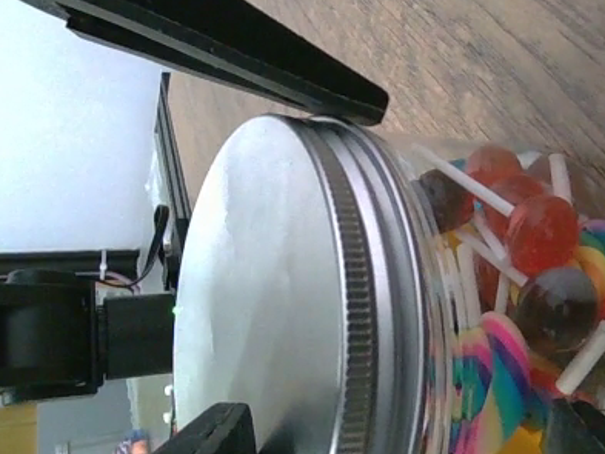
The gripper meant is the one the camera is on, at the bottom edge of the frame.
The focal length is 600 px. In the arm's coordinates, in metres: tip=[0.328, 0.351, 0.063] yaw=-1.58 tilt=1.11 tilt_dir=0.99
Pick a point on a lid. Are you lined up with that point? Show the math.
Lid: at (299, 320)
Going straight down, the gripper lands at: (401, 436)
Error right in the picture ≈ 0.002 m
Error up in the picture ≈ 0.019 m
Picture right, in the arm's axes = (cos(yaw), sin(yaw)) = (cos(-1.58), sin(-1.58)) = (-0.009, -1.000)
Picture up, in the arm's axes = (-sin(yaw), cos(yaw)) = (1.000, -0.009)
Move = error right · picture right + error up · picture up = 0.002 · (-0.009, -1.000) + 0.019 · (1.000, -0.009) = (0.019, -0.002) m
Target = tip + move = (0.328, 0.351) + (0.019, -0.002) = (0.347, 0.349) m
Length of the move = √(0.019² + (-0.002)²) = 0.019 m
Lined up (within 0.02 m)? 0.019 < 0.02, so yes
